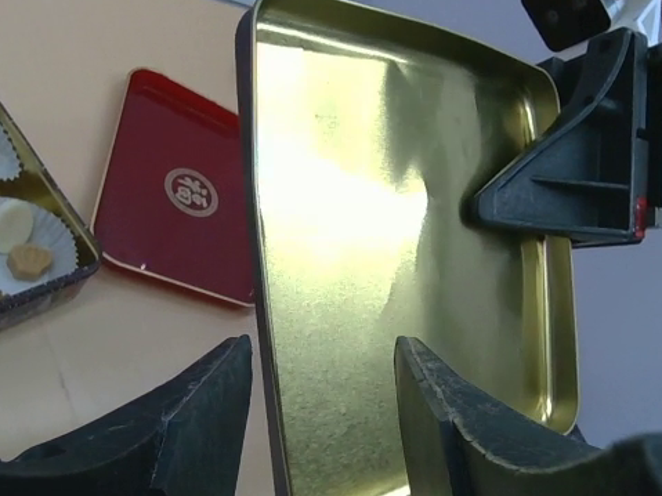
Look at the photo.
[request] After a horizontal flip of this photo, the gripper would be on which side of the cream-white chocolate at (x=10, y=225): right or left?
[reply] left
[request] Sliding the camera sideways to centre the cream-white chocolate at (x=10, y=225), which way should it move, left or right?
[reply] left
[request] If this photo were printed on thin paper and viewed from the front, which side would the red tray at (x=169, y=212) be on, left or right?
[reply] left
